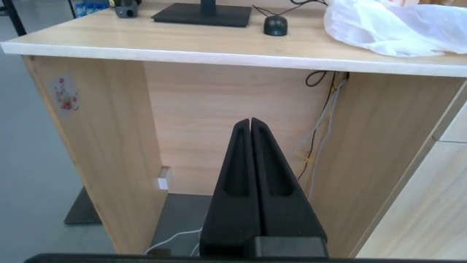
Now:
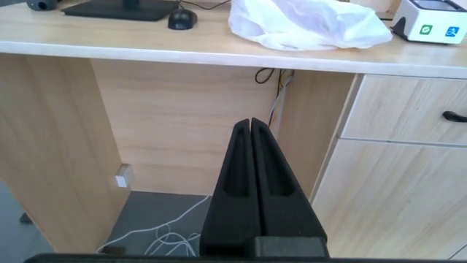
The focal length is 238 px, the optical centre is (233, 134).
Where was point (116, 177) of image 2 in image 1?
[158, 180]
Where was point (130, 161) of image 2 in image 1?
[170, 164]
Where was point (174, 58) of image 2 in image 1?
[307, 66]
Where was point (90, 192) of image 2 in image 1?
[140, 195]
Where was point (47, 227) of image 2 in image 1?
[113, 230]
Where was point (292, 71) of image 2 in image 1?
[348, 74]
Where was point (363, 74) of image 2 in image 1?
out of view
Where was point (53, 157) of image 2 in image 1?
[118, 160]
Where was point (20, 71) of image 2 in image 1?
[99, 76]
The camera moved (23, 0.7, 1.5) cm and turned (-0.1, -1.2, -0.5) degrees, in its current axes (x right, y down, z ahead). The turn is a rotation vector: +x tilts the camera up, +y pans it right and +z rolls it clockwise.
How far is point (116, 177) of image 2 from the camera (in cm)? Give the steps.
Same point in image 1: (158, 180)
Lens distortion: small
With the camera's turn undone = (158, 180) rotated by (0.1, 1.2, 0.5) degrees = (163, 179)
Parallax in x = 163 − 116 = 47 px
Pixels from centre = 163 − 233 = -70 px
Depth = (focal length × move right − pixels from centre × move ahead) / parallax = (238 × 23 − (-70) × 1.5) / 47 = (5474 − (-105)) / 47 = 5579 / 47 = 118.7 cm
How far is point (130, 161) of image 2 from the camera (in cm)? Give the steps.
Same point in image 1: (170, 164)
Lens distortion: small
With the camera's turn undone = (170, 164) rotated by (0.1, 1.2, 0.5) degrees = (175, 163)
Parallax in x = 175 − 130 = 45 px
Pixels from centre = 175 − 233 = -58 px
Depth = (focal length × move right − pixels from centre × move ahead) / parallax = (238 × 23 − (-58) × 1.5) / 45 = (5474 − (-87)) / 45 = 5561 / 45 = 123.6 cm
